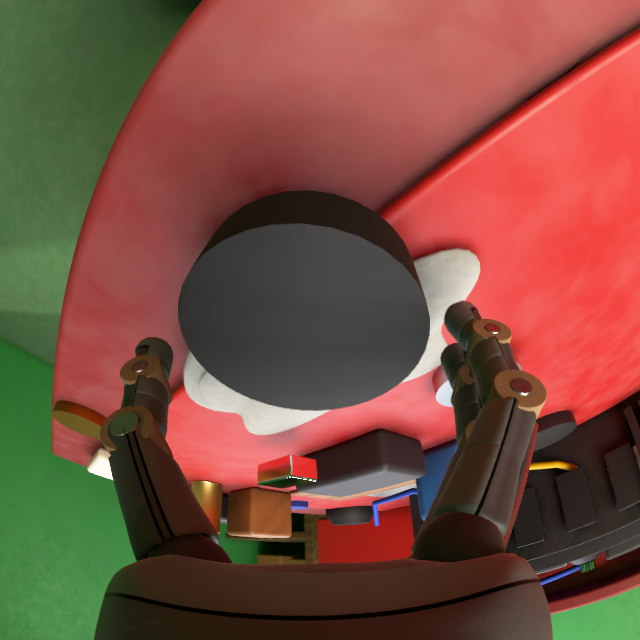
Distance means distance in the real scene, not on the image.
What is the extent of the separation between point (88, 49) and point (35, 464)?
6.392 feet

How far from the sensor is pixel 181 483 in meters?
0.062

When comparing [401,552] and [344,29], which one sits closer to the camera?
[344,29]

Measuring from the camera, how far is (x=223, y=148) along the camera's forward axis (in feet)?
0.358

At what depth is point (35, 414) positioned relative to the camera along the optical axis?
131.2cm

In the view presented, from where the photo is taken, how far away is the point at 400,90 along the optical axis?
0.307 ft

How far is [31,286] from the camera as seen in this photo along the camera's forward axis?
1046mm

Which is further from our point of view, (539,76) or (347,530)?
(347,530)

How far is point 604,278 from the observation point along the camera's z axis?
14.9 centimetres

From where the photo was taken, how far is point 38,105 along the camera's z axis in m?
0.524

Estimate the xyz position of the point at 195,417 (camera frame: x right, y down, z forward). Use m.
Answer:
(-0.113, 0.088, 0.267)

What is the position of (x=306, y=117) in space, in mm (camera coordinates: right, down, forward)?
(-5, -74, 102)

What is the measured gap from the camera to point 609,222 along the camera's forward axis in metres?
0.118

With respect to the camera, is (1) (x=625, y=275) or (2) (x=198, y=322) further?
(1) (x=625, y=275)

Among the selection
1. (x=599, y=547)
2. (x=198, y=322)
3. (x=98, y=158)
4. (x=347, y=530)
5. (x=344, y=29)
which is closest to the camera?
(x=344, y=29)

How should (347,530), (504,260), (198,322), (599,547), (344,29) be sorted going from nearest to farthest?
(344,29) < (198,322) < (504,260) < (599,547) < (347,530)

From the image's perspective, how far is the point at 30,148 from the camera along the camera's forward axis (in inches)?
24.21

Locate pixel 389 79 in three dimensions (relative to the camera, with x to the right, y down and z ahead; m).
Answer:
(0.025, -0.086, 0.090)

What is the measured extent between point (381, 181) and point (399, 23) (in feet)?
0.216

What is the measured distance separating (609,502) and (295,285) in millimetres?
577

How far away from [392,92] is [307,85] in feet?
0.101

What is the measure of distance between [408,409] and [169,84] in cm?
27.6

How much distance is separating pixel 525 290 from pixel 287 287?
13.8cm
